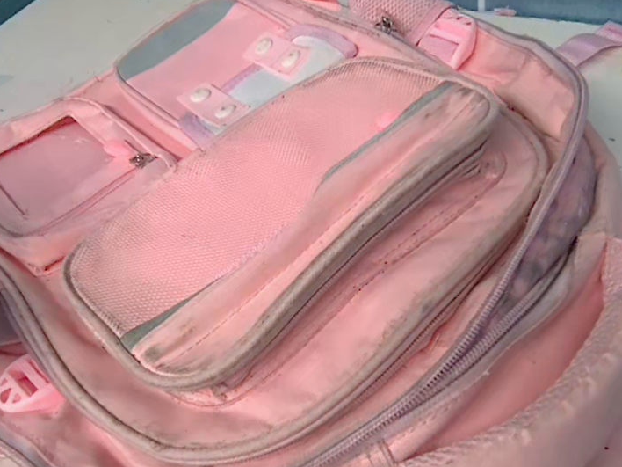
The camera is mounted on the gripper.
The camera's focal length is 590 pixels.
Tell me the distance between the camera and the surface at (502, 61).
0.329 meters.

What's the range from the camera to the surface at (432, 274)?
0.224 meters.

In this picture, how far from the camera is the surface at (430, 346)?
0.216 meters.

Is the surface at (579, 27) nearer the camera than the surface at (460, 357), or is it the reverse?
The surface at (460, 357).

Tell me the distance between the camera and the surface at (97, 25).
0.671 meters.

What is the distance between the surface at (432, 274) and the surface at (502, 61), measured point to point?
0.154 meters.

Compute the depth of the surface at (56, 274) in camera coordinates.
0.291 meters.

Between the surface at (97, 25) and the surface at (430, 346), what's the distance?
0.583 meters.

